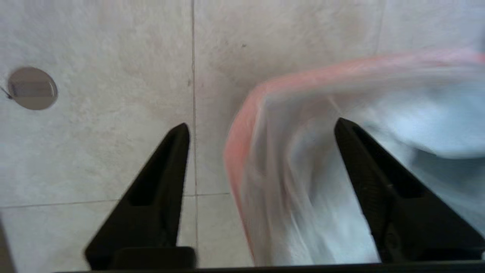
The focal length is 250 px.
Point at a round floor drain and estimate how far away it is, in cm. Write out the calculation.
Position in the image: (32, 89)
Edge pixels: (32, 67), (32, 109)
Size in pixels = 109 - 67 = 42 px
Actual size: about 6.0 cm
Depth = focal length * actual size / size in pixels = 250 * 6.0 / 42 = 35.7 cm
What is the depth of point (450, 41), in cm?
43.2
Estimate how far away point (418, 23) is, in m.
0.413
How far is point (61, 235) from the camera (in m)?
0.418
